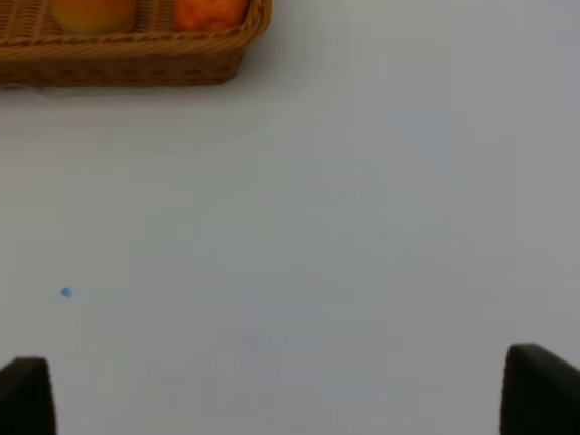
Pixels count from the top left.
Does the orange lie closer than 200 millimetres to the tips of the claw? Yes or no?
No.
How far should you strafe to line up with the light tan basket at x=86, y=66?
Left by 130 millimetres.
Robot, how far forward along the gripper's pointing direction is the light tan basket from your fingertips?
369 millimetres.
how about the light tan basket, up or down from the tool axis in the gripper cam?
Up.
